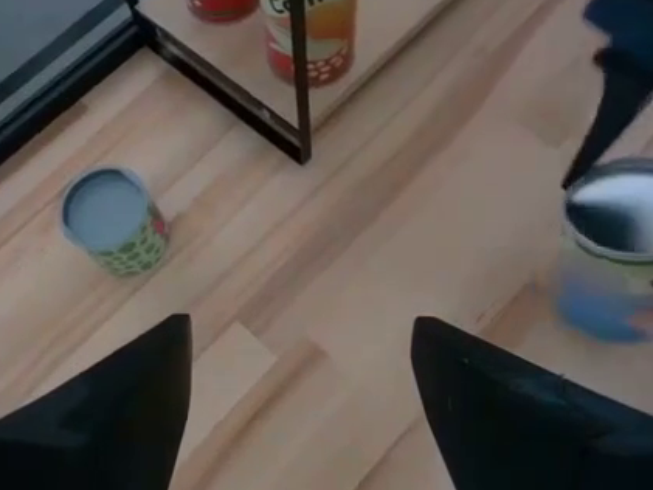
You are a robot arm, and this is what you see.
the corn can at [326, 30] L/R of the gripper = right
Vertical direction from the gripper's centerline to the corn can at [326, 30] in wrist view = up
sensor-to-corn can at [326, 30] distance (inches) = 13.0
